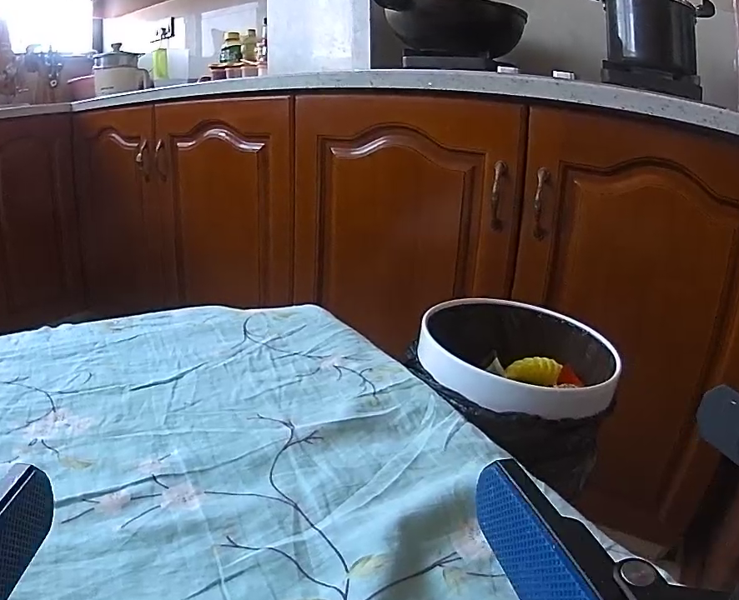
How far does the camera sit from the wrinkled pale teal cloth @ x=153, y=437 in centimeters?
33.1 cm.

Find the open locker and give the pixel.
No open locker visible.

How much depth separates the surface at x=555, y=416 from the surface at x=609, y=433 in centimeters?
41.9 cm.

